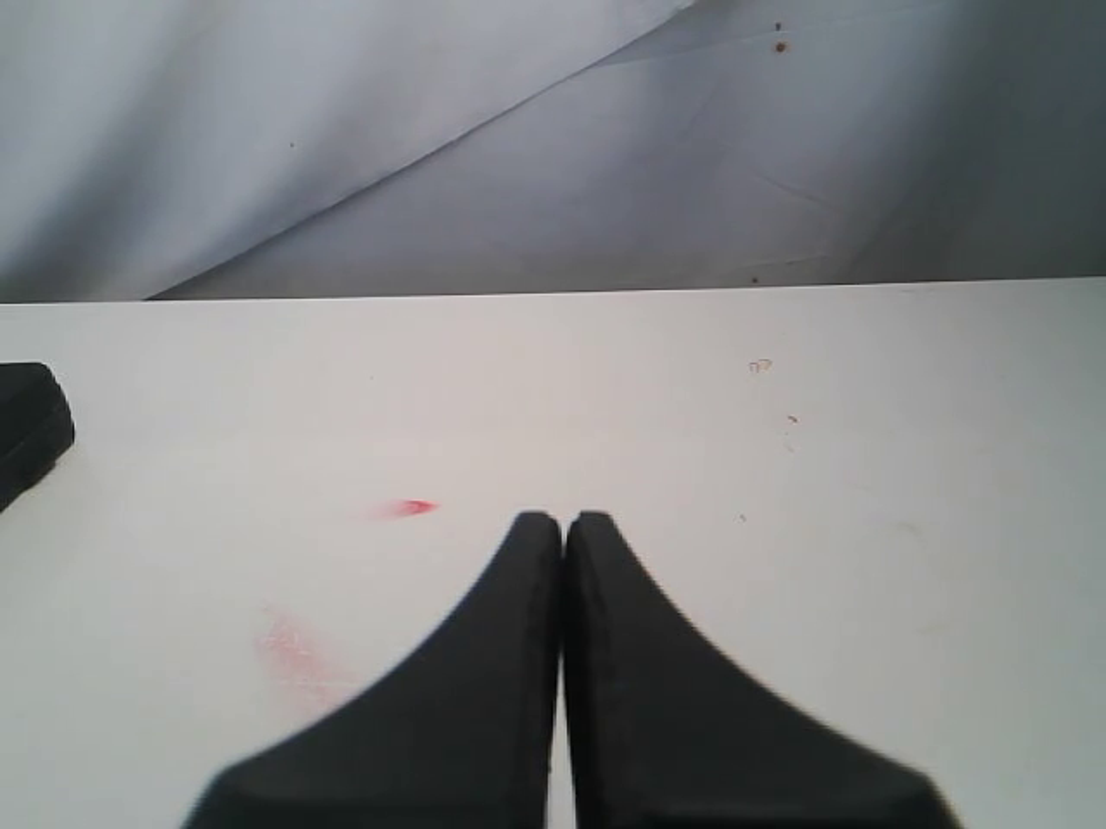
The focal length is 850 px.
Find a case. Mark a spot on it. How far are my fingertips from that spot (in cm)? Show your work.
Where the fingertips would meet: at (562, 620), depth ≈ 12.0 cm
Case: at (26, 425), depth ≈ 47.9 cm
Forward = object depth - fingertip depth = 47.9 - 12.0 = 35.9 cm
Right of the fingertips ≈ -29.3 cm
Down from the fingertips ≈ -0.9 cm
Straight-line distance = sqrt(forward^2 + right^2 + down^2) = sqrt(35.9^2 + (-29.3)^2 + (-0.9)^2) = 46.3 cm
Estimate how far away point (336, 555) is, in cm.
42.9
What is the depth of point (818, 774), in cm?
5.5
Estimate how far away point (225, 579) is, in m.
0.420
